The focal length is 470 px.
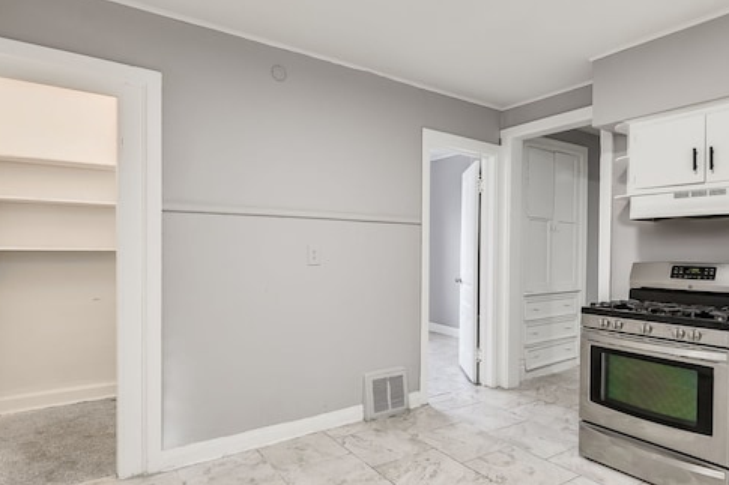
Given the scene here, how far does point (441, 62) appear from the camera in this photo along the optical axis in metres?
3.29

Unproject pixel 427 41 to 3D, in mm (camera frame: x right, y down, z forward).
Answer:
(397, -1253, 2967)

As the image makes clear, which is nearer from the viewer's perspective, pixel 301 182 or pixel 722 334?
pixel 722 334

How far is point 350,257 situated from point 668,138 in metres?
2.10

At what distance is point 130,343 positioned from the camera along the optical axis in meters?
2.57

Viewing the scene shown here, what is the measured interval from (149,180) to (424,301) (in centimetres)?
216

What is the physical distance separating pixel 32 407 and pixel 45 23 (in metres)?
2.79

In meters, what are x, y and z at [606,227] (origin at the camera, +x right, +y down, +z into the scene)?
(1.73, -0.11, 3.33)

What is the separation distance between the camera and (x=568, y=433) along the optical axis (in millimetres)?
3175

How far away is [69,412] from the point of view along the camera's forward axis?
3.56 metres

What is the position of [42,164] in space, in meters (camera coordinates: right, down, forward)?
(-2.41, -0.58, 3.64)

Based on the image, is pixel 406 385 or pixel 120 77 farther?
pixel 406 385

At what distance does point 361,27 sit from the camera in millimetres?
2801

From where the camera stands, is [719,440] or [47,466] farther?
[47,466]

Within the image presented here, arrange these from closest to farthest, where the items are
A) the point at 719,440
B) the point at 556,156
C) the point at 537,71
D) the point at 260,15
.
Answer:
the point at 719,440
the point at 260,15
the point at 537,71
the point at 556,156

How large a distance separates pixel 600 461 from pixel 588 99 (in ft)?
8.27

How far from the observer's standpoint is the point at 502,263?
4.17 metres

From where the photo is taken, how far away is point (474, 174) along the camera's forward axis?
14.4 feet

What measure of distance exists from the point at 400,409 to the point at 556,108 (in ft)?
8.76

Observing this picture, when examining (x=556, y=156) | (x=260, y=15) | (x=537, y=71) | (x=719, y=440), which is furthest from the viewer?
(x=556, y=156)

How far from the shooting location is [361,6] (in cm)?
256

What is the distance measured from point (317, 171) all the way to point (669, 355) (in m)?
2.33

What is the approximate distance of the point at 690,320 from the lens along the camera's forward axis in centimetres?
234
